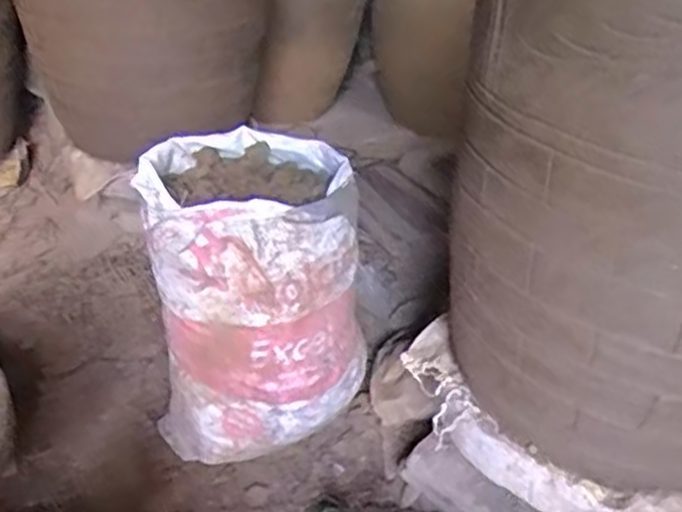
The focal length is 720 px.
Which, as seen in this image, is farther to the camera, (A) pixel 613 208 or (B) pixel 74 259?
(B) pixel 74 259

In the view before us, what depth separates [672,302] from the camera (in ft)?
1.78

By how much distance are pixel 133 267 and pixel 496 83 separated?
0.89 m

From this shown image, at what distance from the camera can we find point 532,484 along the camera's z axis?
2.381 feet

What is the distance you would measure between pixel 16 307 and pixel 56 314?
9.4cm

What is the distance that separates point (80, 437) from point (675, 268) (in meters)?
0.88

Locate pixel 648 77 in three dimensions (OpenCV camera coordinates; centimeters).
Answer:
(20.6, -11.9, 48.2)

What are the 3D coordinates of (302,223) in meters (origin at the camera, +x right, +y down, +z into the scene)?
(-0.048, -0.040, 0.892)

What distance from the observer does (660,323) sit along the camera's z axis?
555 mm

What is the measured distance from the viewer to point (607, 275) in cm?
56.0

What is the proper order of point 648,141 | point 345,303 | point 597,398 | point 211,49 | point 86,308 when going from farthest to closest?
point 86,308, point 211,49, point 345,303, point 597,398, point 648,141

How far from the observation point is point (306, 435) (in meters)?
1.08

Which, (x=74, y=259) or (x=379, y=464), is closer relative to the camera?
(x=379, y=464)

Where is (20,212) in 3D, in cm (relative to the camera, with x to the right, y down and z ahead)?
(-64.2, -8.7, 144.1)

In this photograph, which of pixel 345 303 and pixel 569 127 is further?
pixel 345 303

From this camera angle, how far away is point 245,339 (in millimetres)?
918

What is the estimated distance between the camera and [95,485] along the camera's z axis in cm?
99.0

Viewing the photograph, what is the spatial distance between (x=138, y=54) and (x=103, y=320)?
18.68 inches

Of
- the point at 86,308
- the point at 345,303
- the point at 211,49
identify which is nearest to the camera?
the point at 345,303

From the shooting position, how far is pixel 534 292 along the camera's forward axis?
0.63 metres

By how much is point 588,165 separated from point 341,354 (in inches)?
21.45

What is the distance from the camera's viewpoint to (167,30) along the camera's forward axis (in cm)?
108.6

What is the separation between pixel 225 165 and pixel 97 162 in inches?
12.99
